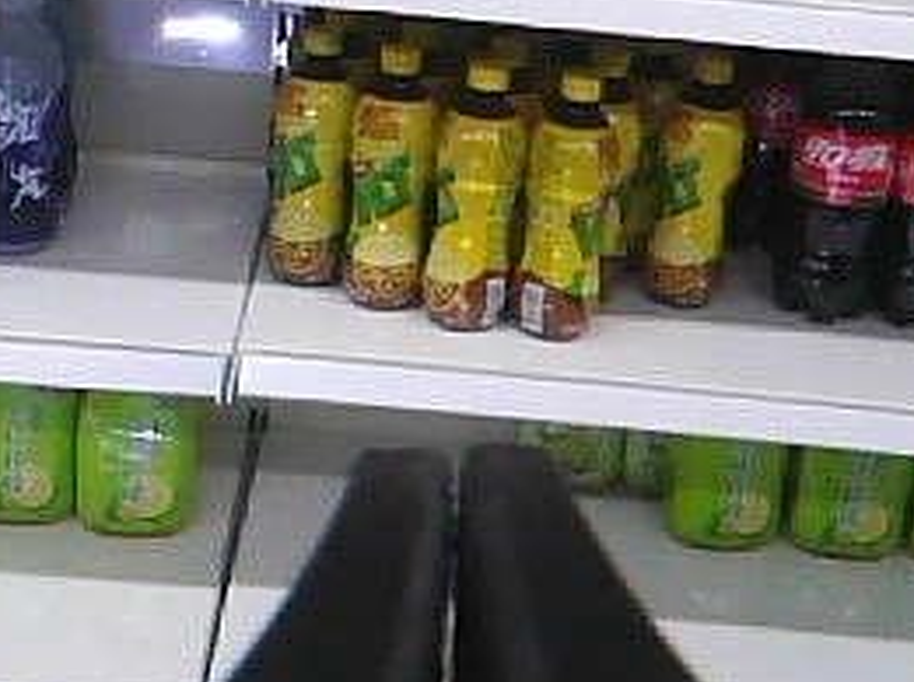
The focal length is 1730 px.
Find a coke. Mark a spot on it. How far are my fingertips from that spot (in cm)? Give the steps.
Where the fingertips would meet: at (452, 572), depth ≈ 12.0 cm
Coke: at (852, 106), depth ≈ 134.8 cm
Ahead = object depth - fingertip depth = 134.8 - 12.0 = 122.8 cm
Right of the fingertips ≈ 31.3 cm
Down from the fingertips ≈ -5.7 cm
Distance = √(ahead² + right² + down²) = √(122.8² + 31.3² + (-5.7)²) = 126.9 cm
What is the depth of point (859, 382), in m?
1.304
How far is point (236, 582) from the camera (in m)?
1.425
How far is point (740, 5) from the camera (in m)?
1.156
